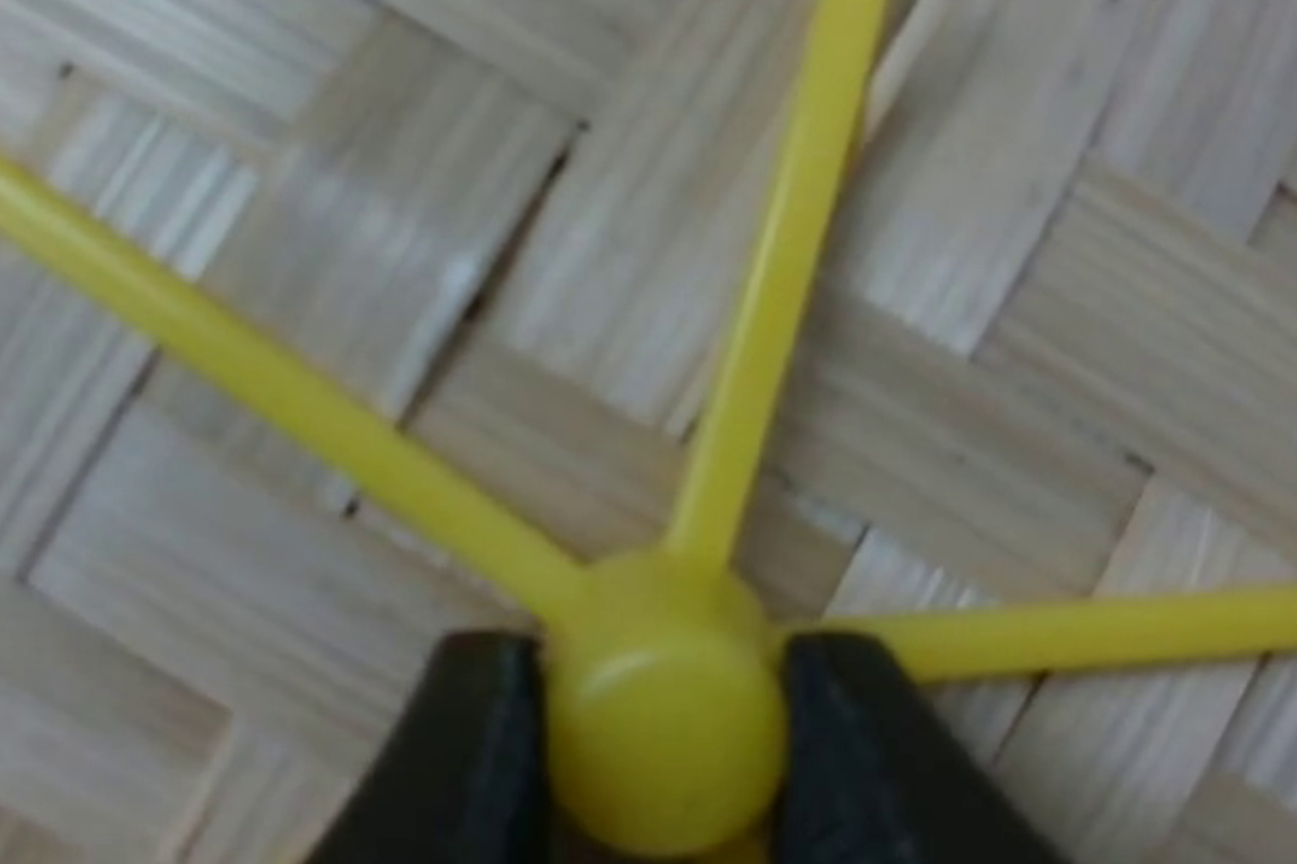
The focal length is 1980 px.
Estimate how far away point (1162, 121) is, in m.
0.128
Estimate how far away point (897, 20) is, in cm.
12.7
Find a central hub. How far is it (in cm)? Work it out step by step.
Pixel: (661, 648)
Endpoints: (661, 554), (669, 858)
Apparent span = √((669 − 661)² + (858 − 554)²) = 304 px
True span ≈ 1.7 cm
Depth = focal length × true span ÷ apparent span = 1980 × 1.7 ÷ 304 = 11.1 cm
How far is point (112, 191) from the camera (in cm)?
12.1
